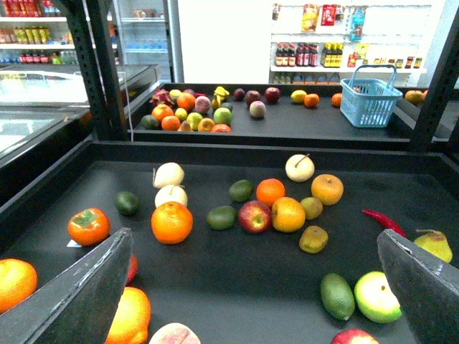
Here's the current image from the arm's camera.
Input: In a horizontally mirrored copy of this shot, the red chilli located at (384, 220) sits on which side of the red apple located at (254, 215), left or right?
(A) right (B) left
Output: (B)
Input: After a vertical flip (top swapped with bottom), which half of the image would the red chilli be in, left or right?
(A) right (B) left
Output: (A)
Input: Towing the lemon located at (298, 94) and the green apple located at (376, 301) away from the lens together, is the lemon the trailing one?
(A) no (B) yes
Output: (A)
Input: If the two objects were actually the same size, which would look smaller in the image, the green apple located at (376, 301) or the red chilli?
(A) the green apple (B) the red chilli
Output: (B)
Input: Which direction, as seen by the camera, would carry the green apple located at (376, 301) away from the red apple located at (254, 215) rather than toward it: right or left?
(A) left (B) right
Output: (B)
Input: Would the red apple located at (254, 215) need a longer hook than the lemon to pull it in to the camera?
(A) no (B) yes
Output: (A)
